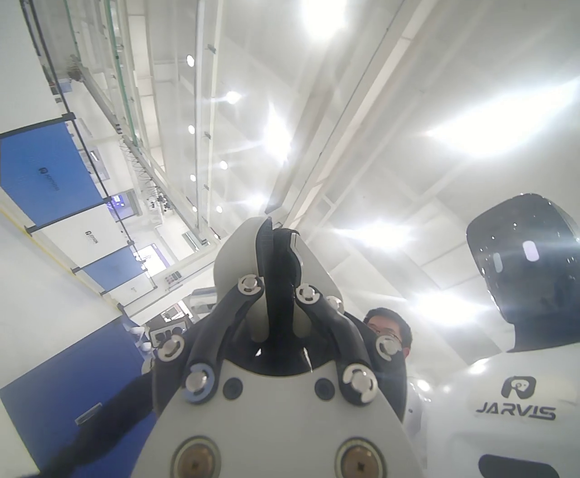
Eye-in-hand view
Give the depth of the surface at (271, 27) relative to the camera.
Its depth is about 3.67m.

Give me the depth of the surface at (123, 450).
Roughly 0.78m from the viewpoint.

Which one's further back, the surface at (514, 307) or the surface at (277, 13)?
The surface at (277, 13) is the farther one.

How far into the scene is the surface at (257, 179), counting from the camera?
The camera is 6.44m from the surface at (257, 179).

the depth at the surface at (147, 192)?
It's about 6.81m away.

